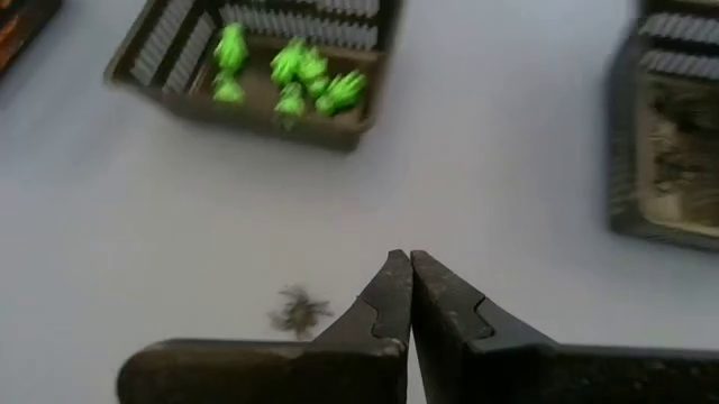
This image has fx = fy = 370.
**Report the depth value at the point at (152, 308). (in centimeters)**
21.1

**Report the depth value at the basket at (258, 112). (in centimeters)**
20.9

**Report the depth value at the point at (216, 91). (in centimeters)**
25.7

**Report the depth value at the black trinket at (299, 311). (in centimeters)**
21.0

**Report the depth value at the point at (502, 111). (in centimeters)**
25.7

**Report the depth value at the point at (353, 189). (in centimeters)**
23.6

